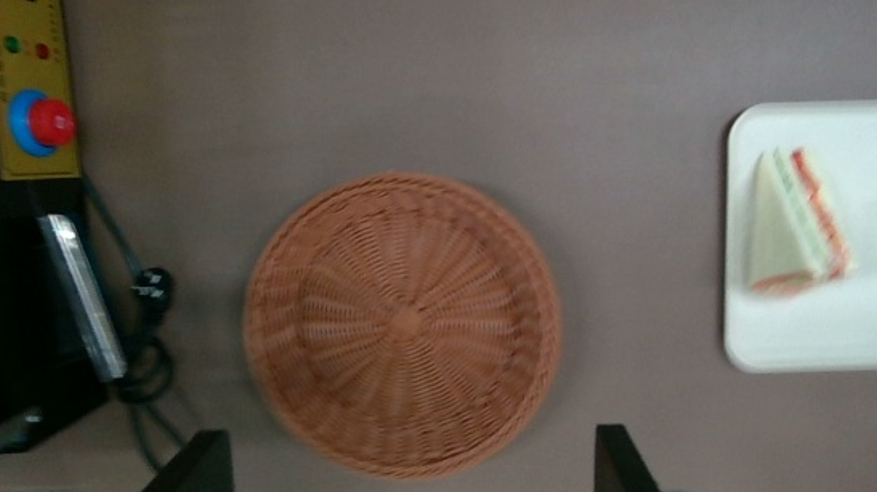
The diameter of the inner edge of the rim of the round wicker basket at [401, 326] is 27.5 cm.
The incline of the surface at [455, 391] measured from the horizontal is 1 deg.
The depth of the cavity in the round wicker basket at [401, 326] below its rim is 4.3 cm.
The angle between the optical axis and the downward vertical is 10 deg.
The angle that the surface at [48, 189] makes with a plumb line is 1 deg.
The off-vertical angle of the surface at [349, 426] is 42 deg.
